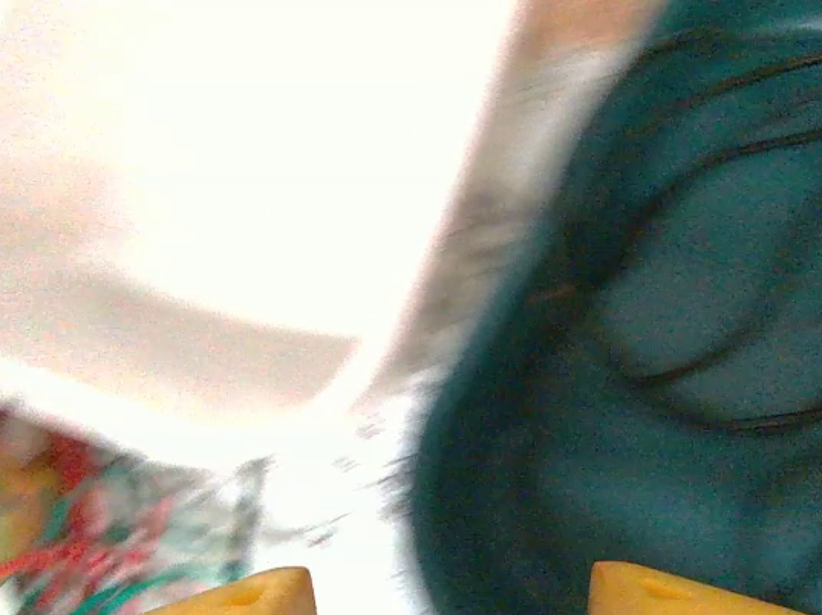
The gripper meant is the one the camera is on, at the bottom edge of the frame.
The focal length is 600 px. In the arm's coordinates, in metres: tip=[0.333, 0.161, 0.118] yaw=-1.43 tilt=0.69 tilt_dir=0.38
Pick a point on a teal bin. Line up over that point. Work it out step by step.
Teal bin: pixel (688, 390)
Where the gripper would land: (506, 552)
Gap right in the image ≈ 0.057 m
Gap up in the image ≈ 0.047 m
Image right, in the arm's axes = (cos(yaw), sin(yaw)) = (cos(-1.43), sin(-1.43)) = (0.140, -0.990)
Image up, in the arm's axes = (-sin(yaw), cos(yaw)) = (0.990, 0.140)
Move = gap right × image right + gap up × image up = 0.057 × (0.140, -0.990) + 0.047 × (0.990, 0.140) = (0.055, -0.050) m
Target = tip + move = (0.333, 0.161) + (0.055, -0.050) = (0.388, 0.111) m
Length of the move = √(0.055² + (-0.050)²) = 0.074 m
Lined up to begin with (within 0.02 m)? 0.074 ≥ 0.02, so no
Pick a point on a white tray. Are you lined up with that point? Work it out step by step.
White tray: pixel (204, 190)
Where the gripper would land: (506, 552)
Gap right in the image ≈ -0.115 m
Gap up in the image ≈ 0.135 m
Image right, in the arm's axes = (cos(yaw), sin(yaw)) = (cos(-1.43), sin(-1.43)) = (0.140, -0.990)
Image up, in the arm's axes = (-sin(yaw), cos(yaw)) = (0.990, 0.140)
Move = gap right × image right + gap up × image up = -0.115 × (0.140, -0.990) + 0.135 × (0.990, 0.140) = (0.118, 0.133) m
Target = tip + move = (0.333, 0.161) + (0.118, 0.133) = (0.451, 0.294) m
Length of the move = √(0.118² + 0.133²) = 0.178 m
Lined up (within 0.02 m)? 0.178 ≥ 0.02, so no
